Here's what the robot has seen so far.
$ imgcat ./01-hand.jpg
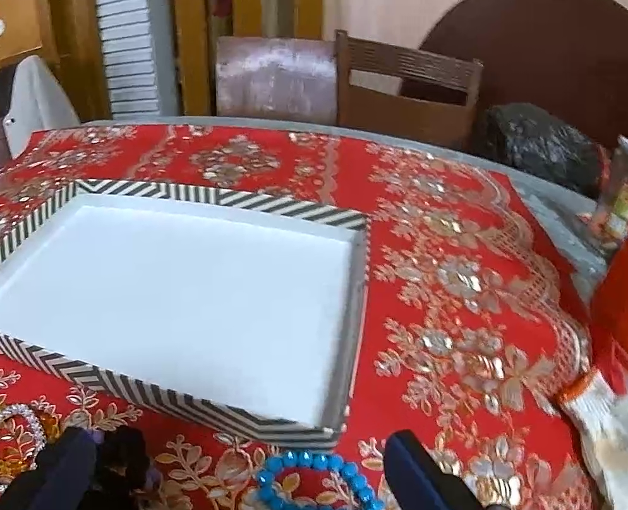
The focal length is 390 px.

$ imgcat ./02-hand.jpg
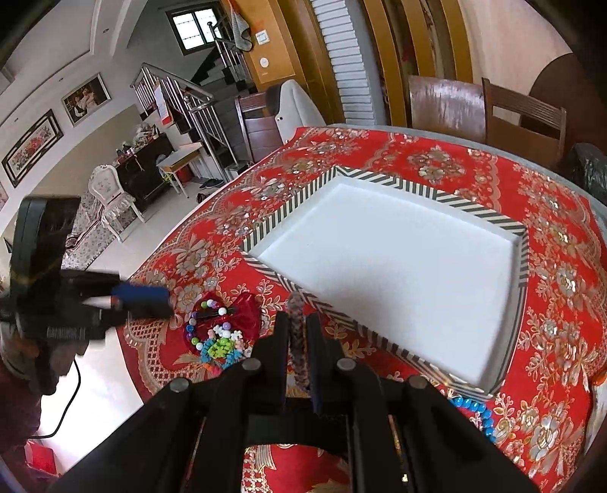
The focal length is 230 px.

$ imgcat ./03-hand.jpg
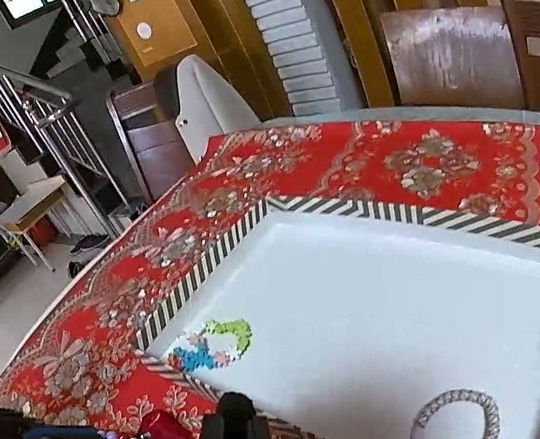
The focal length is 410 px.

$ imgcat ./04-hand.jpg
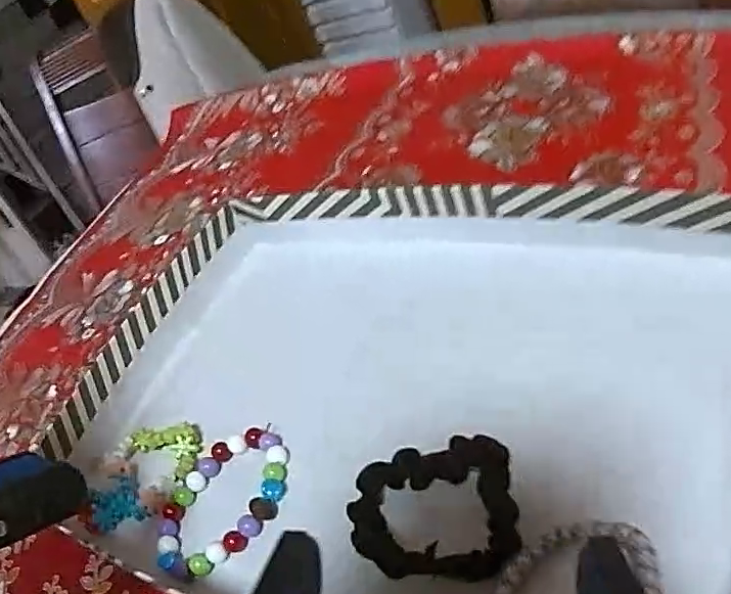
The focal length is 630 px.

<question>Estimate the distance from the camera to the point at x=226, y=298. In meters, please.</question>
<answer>roughly 0.389 m</answer>
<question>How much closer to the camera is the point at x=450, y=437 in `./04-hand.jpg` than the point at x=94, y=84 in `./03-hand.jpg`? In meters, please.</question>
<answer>3.158 m</answer>
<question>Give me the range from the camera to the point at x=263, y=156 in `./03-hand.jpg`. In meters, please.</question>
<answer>roughly 0.679 m</answer>
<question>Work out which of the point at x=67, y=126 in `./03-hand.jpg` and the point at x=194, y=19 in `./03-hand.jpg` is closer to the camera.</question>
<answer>the point at x=194, y=19 in `./03-hand.jpg`</answer>
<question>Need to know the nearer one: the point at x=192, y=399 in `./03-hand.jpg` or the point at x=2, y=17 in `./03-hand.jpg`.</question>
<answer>the point at x=192, y=399 in `./03-hand.jpg`</answer>
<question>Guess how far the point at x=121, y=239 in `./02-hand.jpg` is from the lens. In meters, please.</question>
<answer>roughly 2.494 m</answer>
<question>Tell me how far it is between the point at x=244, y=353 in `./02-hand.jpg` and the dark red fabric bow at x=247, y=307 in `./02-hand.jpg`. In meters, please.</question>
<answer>roughly 0.053 m</answer>
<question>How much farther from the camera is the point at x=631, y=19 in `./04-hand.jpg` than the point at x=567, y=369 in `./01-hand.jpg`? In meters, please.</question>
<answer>0.227 m</answer>
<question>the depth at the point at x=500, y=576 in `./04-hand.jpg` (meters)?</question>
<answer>roughly 0.191 m</answer>
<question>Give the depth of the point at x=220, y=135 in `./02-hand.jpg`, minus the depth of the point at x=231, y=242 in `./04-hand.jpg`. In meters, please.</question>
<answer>1.694 m</answer>
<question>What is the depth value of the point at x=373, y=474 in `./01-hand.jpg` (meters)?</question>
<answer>roughly 0.203 m</answer>
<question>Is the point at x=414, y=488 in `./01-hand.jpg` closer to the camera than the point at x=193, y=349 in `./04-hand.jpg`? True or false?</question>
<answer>true</answer>
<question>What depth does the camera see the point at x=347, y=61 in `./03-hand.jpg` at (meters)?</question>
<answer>roughly 1.305 m</answer>
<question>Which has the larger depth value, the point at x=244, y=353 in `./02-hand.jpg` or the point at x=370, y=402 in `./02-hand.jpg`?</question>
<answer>the point at x=244, y=353 in `./02-hand.jpg`</answer>
